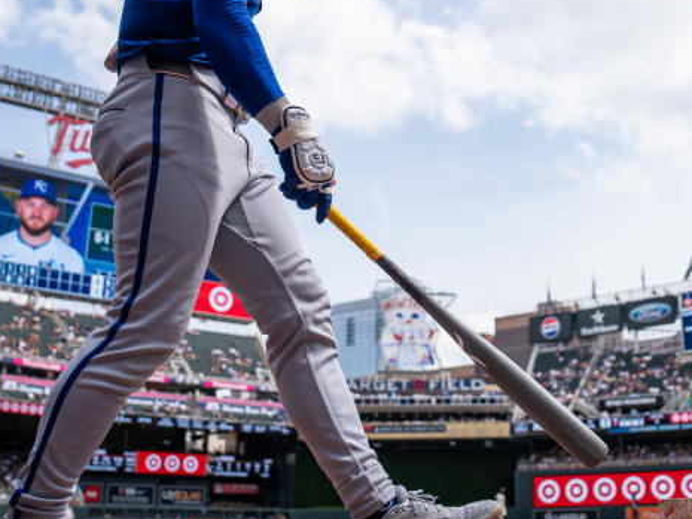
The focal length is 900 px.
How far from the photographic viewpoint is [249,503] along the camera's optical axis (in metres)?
42.5

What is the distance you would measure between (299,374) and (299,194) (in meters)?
0.66

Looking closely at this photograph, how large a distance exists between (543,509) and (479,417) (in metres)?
8.11

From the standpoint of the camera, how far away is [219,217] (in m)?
3.17

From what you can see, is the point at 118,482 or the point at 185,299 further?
the point at 118,482

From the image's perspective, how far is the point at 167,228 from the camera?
3.09m

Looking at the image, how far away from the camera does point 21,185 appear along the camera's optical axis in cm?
3955

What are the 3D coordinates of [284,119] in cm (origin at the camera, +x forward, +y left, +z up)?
(306, 20, 47)

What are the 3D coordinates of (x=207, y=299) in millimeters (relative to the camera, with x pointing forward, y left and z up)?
(41096, 5942, -1715)

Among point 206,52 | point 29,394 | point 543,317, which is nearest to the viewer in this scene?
point 206,52

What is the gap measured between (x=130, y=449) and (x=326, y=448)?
4062 centimetres

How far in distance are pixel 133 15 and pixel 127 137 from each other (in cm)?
48

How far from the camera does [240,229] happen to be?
3.30 meters

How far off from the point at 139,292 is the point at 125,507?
3333cm

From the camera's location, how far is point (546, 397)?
3586mm

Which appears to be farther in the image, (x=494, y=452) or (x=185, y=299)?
(x=494, y=452)

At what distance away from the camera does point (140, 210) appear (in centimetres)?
312

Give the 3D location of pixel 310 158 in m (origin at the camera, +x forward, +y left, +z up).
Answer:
(3.07, 0.12, 0.34)

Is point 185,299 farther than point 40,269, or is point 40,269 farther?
point 40,269

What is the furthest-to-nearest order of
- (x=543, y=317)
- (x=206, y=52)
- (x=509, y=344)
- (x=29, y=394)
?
(x=509, y=344)
(x=543, y=317)
(x=29, y=394)
(x=206, y=52)

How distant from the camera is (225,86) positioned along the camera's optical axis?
3256mm

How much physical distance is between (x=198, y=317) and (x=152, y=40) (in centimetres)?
4270

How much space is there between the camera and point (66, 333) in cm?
4278
